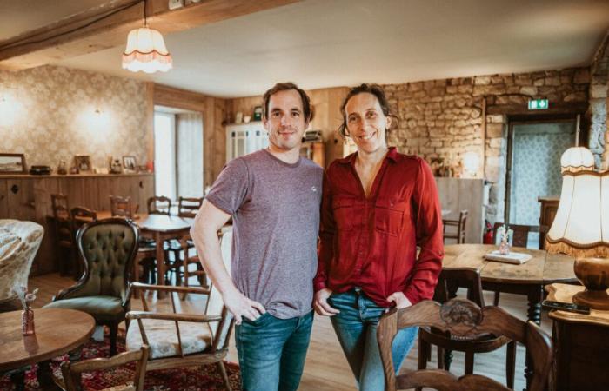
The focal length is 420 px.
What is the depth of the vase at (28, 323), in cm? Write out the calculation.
Edges: (28, 308), (28, 335)
Physical size ≈ 15.1 cm
Apparent size = 335 - 308 = 27 px
Distance from the camera = focal length × physical size / apparent size = 420 × 15.1 / 27 = 234.9 cm
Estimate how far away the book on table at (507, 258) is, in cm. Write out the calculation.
Edges: (485, 254), (529, 260)
Physical size ≈ 34.7 cm
Apparent size = √((529 - 485)² + (260 - 254)²) = 44 px
Distance from the camera = focal length × physical size / apparent size = 420 × 34.7 / 44 = 331.2 cm
